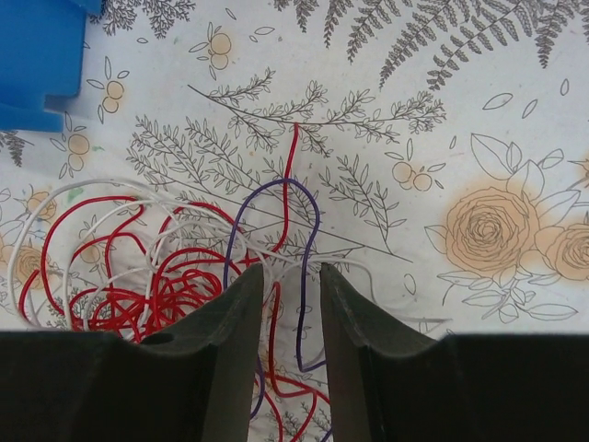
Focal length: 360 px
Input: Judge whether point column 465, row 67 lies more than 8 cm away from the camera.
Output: Yes
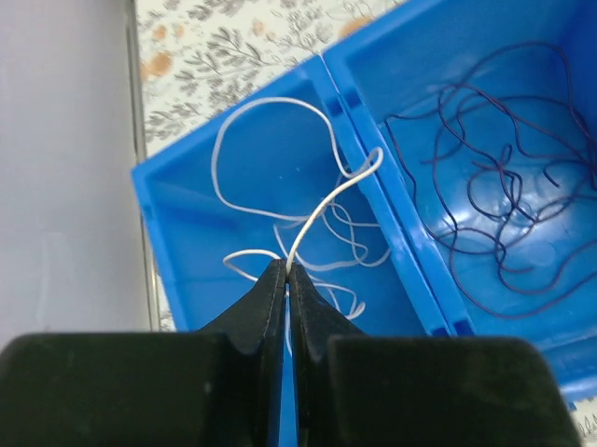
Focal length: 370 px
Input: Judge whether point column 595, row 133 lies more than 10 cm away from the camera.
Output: Yes
